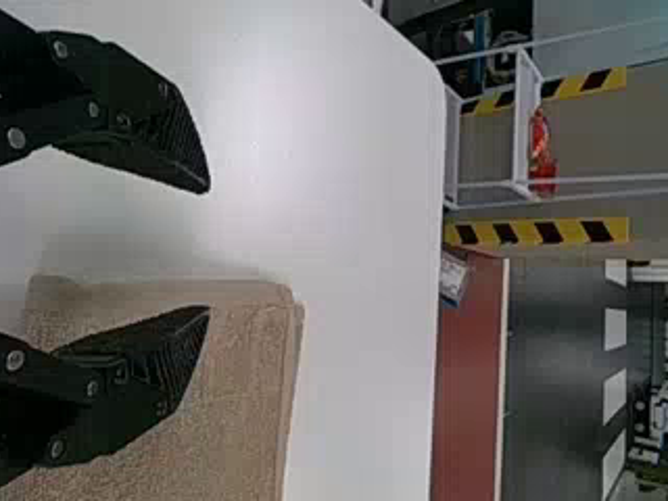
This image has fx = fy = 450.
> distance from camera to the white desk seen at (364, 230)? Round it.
38 cm from the camera.
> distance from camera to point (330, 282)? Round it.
35 cm from the camera.
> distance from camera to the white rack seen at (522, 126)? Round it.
168 cm from the camera.
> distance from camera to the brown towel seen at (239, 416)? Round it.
28 cm from the camera.
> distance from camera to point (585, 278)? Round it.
476 cm from the camera.
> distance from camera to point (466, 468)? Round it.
257 cm from the camera.
